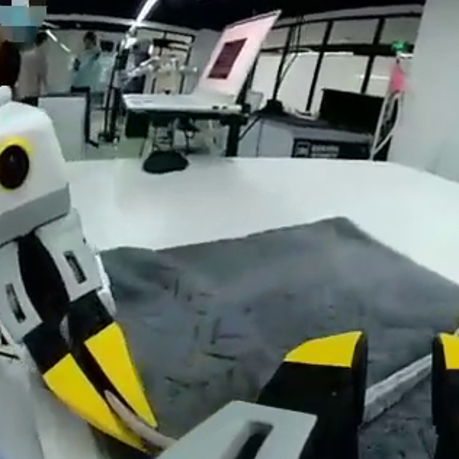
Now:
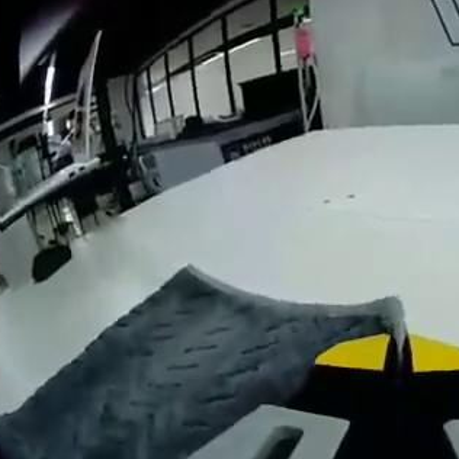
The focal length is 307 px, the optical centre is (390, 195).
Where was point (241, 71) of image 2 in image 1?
[328, 77]
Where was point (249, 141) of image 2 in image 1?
[318, 144]
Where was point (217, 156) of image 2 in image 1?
[290, 145]
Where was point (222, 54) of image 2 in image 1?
[317, 54]
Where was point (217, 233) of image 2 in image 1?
[342, 205]
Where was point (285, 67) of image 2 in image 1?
[370, 91]
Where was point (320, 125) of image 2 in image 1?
[385, 157]
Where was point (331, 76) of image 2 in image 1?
[412, 118]
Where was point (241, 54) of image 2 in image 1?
[334, 61]
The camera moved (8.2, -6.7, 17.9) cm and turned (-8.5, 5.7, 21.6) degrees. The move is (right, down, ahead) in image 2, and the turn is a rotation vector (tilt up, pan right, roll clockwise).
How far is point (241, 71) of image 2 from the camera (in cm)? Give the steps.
Same point in image 1: (328, 77)
Lens distortion: too large to triangulate
Depth by eye ≈ 351.5 cm
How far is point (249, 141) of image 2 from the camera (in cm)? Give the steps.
Same point in image 1: (318, 144)
Lens distortion: too large to triangulate
Depth by eye ≈ 208.2 cm
